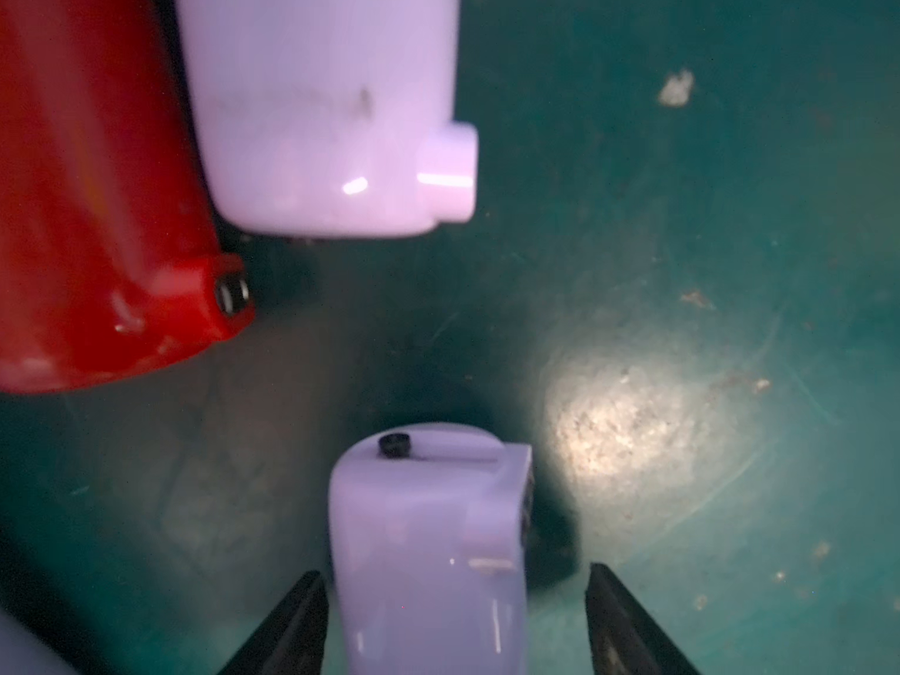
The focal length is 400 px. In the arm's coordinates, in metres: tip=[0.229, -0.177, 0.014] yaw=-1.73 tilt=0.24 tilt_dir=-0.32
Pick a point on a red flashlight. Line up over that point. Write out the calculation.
Red flashlight: pixel (49, 183)
Going straight down, the gripper lands at: (455, 547)
Error right in the image: about -0.051 m
Error up in the image: about 0.078 m
Image right, in the arm's axes = (cos(yaw), sin(yaw)) = (cos(-1.73), sin(-1.73)) = (-0.159, -0.987)
Image up, in the arm's axes = (-sin(yaw), cos(yaw)) = (0.987, -0.159)
Move = error right * image right + error up * image up = -0.051 * (-0.159, -0.987) + 0.078 * (0.987, -0.159) = (0.085, 0.038) m
Goal = tip + move = (0.229, -0.177) + (0.085, 0.038) = (0.314, -0.139) m
Length of the move = sqrt(0.085^2 + 0.038^2) = 0.093 m
Lined up to begin with (within 0.02 m)? 0.093 >= 0.02, so no
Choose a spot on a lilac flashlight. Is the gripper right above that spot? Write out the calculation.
Lilac flashlight: pixel (429, 549)
Going straight down, the gripper lands at: (455, 547)
Error right in the image: about -0.005 m
Error up in the image: about 0.021 m
Image right, in the arm's axes = (cos(yaw), sin(yaw)) = (cos(-1.73), sin(-1.73)) = (-0.159, -0.987)
Image up, in the arm's axes = (-sin(yaw), cos(yaw)) = (0.987, -0.159)
Move = error right * image right + error up * image up = -0.005 * (-0.159, -0.987) + 0.021 * (0.987, -0.159) = (0.022, 0.002) m
Goal = tip + move = (0.229, -0.177) + (0.022, 0.002) = (0.251, -0.175) m
Length of the move = sqrt(0.022^2 + 0.002^2) = 0.022 m
Lined up (within 0.02 m)? 0.022 >= 0.02, so no
